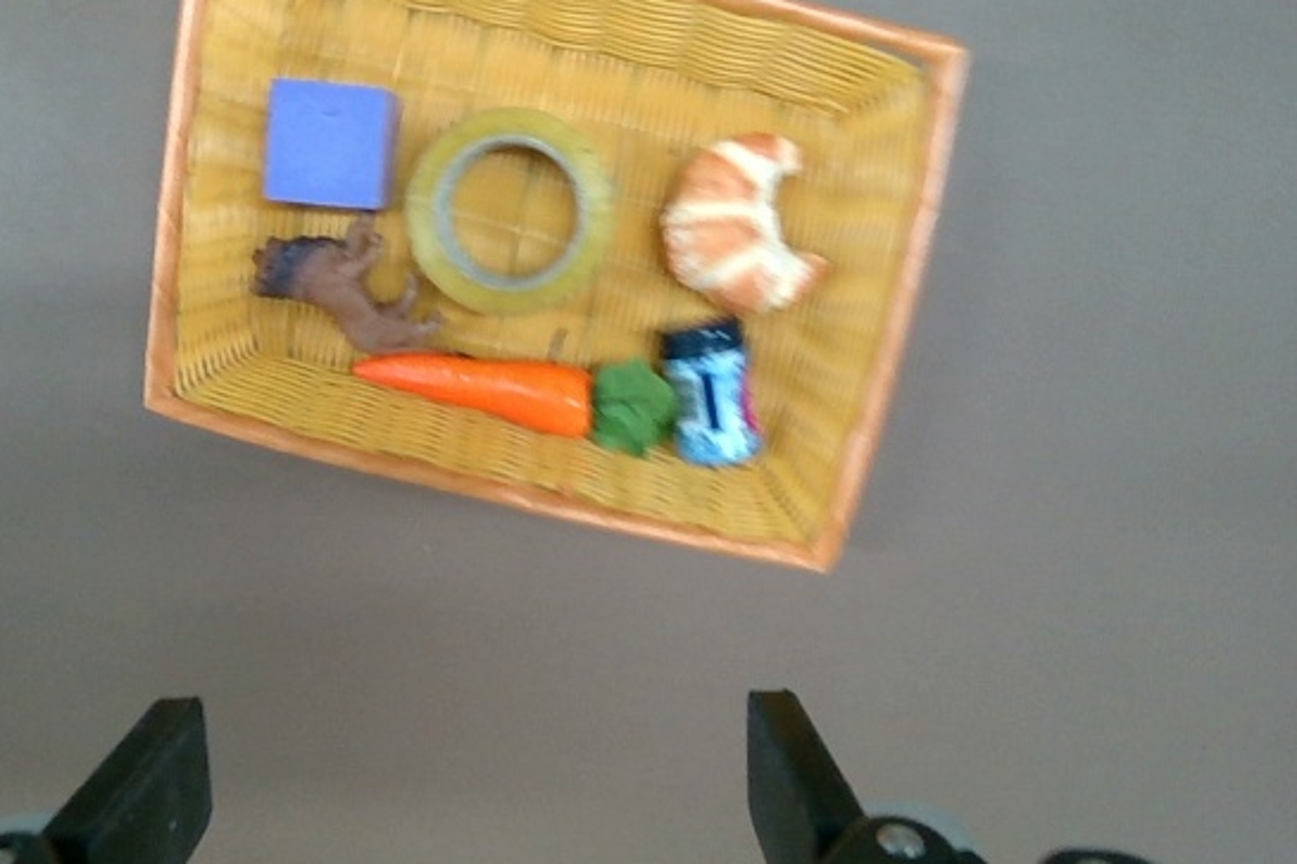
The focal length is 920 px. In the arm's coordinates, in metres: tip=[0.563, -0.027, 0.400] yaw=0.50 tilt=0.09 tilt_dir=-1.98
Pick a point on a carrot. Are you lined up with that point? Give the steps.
Carrot: at (539, 393)
Going straight down, the gripper lands at: (561, 365)
Offset right in the picture ≈ -0.013 m
Offset up in the picture ≈ -0.015 m
Picture right, in the arm's axes = (cos(yaw), sin(yaw)) = (cos(0.50), sin(0.50)) = (0.878, 0.479)
Picture up, in the arm's axes = (-sin(yaw), cos(yaw)) = (-0.479, 0.878)
Move = offset right * picture right + offset up * picture up = -0.013 * (0.878, 0.479) + (-0.015) * (-0.479, 0.878) = (-0.004, -0.019) m
Target = tip + move = (0.563, -0.027) + (-0.004, -0.019) = (0.559, -0.046) m
Length of the move = sqrt((-0.004)^2 + (-0.019)^2) = 0.019 m
Lined up (within 0.02 m)? 0.019 < 0.02, so yes
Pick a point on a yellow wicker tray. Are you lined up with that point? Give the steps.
Yellow wicker tray: at (465, 17)
Going straight down, the gripper lands at: (561, 365)
Offset right in the picture ≈ -0.053 m
Offset up in the picture ≈ 0.197 m
Picture right, in the arm's axes = (cos(yaw), sin(yaw)) = (cos(0.50), sin(0.50)) = (0.878, 0.479)
Picture up, in the arm's axes = (-sin(yaw), cos(yaw)) = (-0.479, 0.878)
Move = offset right * picture right + offset up * picture up = -0.053 * (0.878, 0.479) + 0.197 * (-0.479, 0.878) = (-0.141, 0.148) m
Target = tip + move = (0.563, -0.027) + (-0.141, 0.148) = (0.422, 0.121) m
Length of the move = sqrt((-0.141)^2 + 0.148^2) = 0.204 m
Lined up (within 0.02 m)? 0.204 >= 0.02, so no
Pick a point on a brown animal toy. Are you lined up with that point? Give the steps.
Brown animal toy: at (322, 272)
Going straight down, the gripper lands at: (561, 365)
Offset right in the picture ≈ -0.136 m
Offset up in the picture ≈ 0.055 m
Picture right, in the arm's axes = (cos(yaw), sin(yaw)) = (cos(0.50), sin(0.50)) = (0.878, 0.479)
Picture up, in the arm's axes = (-sin(yaw), cos(yaw)) = (-0.479, 0.878)
Move = offset right * picture right + offset up * picture up = -0.136 * (0.878, 0.479) + 0.055 * (-0.479, 0.878) = (-0.146, -0.017) m
Target = tip + move = (0.563, -0.027) + (-0.146, -0.017) = (0.417, -0.044) m
Length of the move = sqrt((-0.146)^2 + (-0.017)^2) = 0.147 m
Lined up (within 0.02 m)? 0.147 >= 0.02, so no
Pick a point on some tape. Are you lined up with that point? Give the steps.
Tape: at (500, 129)
Going straight down, the gripper lands at: (561, 365)
Offset right in the picture ≈ -0.031 m
Offset up in the picture ≈ 0.132 m
Picture right, in the arm's axes = (cos(yaw), sin(yaw)) = (cos(0.50), sin(0.50)) = (0.878, 0.479)
Picture up, in the arm's axes = (-sin(yaw), cos(yaw)) = (-0.479, 0.878)
Move = offset right * picture right + offset up * picture up = -0.031 * (0.878, 0.479) + 0.132 * (-0.479, 0.878) = (-0.090, 0.101) m
Target = tip + move = (0.563, -0.027) + (-0.090, 0.101) = (0.473, 0.074) m
Length of the move = sqrt((-0.090)^2 + 0.101^2) = 0.135 m
Lined up (within 0.02 m)? 0.135 >= 0.02, so no
